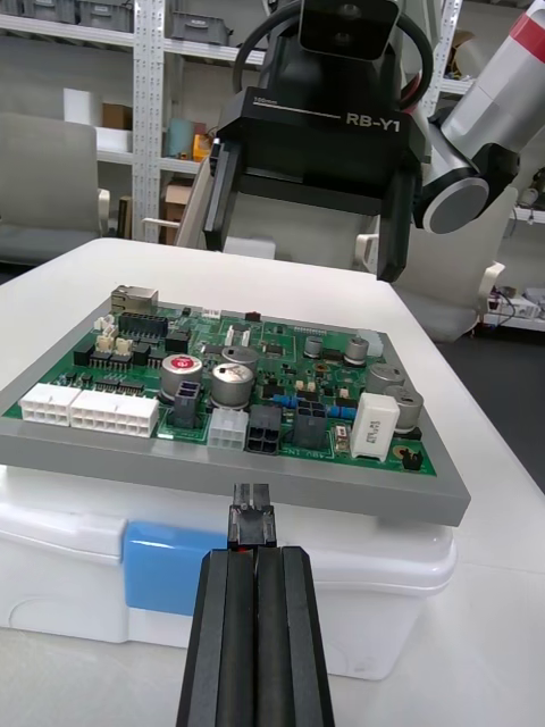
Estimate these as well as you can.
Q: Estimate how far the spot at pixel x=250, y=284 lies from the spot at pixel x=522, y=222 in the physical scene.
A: A straight line from the spot at pixel x=522, y=222 to the spot at pixel x=250, y=284 would be 308.4 cm long.
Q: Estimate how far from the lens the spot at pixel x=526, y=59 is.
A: Measured from the camera, the spot at pixel x=526, y=59 is 43.2 cm away.
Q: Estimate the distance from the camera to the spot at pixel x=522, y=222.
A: From the lens, the spot at pixel x=522, y=222 is about 319.5 cm away.
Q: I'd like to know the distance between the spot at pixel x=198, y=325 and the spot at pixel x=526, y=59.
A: Straight-line distance, the spot at pixel x=198, y=325 to the spot at pixel x=526, y=59: 43.2 cm.
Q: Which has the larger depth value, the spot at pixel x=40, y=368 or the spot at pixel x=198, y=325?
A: Measured from the camera, the farther of the spot at pixel x=40, y=368 and the spot at pixel x=198, y=325 is the spot at pixel x=198, y=325.
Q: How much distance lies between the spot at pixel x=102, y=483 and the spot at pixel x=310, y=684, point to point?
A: Straight-line distance, the spot at pixel x=102, y=483 to the spot at pixel x=310, y=684: 13.6 cm.
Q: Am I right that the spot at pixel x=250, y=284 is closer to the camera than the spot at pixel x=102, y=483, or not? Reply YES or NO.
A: NO.
